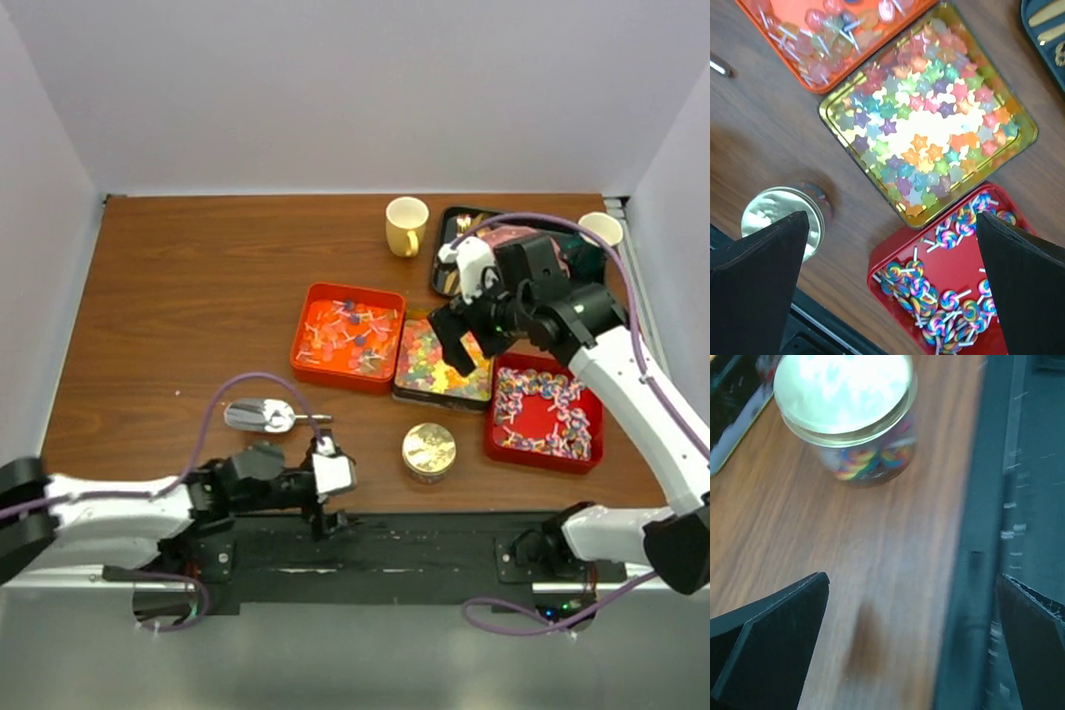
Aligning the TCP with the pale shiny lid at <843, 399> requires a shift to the left.
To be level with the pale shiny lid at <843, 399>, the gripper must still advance 9.1 centimeters.
